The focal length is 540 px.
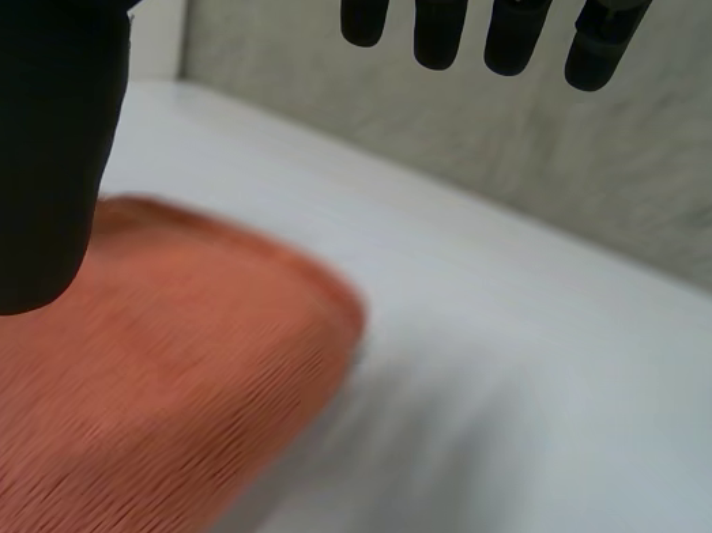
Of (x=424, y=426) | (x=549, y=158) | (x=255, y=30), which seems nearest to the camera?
(x=424, y=426)

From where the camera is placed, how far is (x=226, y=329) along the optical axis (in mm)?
214

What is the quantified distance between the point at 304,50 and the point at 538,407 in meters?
0.623

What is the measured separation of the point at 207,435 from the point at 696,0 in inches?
22.79

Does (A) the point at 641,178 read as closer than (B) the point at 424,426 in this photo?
No

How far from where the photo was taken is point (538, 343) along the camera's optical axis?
36.0 cm

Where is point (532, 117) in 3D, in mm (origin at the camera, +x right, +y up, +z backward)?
(201, 170, -610)

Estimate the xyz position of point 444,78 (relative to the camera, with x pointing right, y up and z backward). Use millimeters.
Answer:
(108, 232, -654)

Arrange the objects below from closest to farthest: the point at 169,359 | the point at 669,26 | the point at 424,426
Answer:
the point at 169,359, the point at 424,426, the point at 669,26

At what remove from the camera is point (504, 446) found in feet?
0.863

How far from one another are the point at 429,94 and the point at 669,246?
0.323m

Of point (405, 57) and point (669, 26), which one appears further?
point (405, 57)

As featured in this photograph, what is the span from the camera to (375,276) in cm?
38.8

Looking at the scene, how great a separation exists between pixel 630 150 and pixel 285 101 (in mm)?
474

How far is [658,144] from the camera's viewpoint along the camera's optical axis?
1.805ft

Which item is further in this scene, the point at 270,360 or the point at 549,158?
the point at 549,158

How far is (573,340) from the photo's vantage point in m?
0.377

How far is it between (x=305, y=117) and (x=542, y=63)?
34.0cm

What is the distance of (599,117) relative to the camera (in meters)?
0.573

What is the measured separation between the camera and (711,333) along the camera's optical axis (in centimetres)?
45.9

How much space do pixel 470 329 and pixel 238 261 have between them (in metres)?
0.170

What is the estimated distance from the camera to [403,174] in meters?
0.681

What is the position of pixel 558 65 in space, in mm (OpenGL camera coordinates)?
(220, 219, -581)
